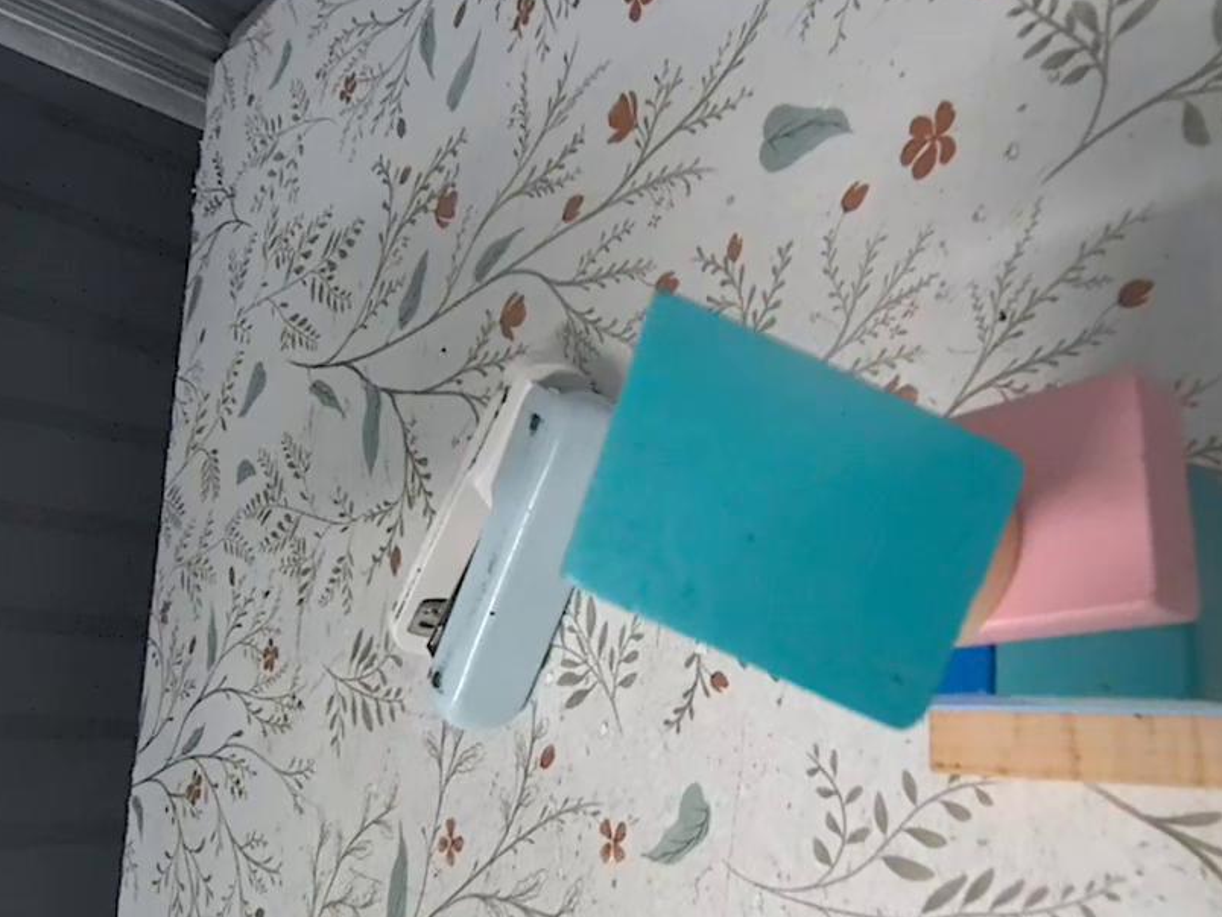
Which direction, left or right from the camera's perspective, does the pink block at pixel [1105, 572] travel if someone pushes it directly toward the teal block at pixel [791, 522]?
=> Left.
Suppose the teal block at pixel [791, 522] is dragged straight away from the pink block at pixel [1105, 572]. Which way does it move in the camera's view, right or left?
=> Left.
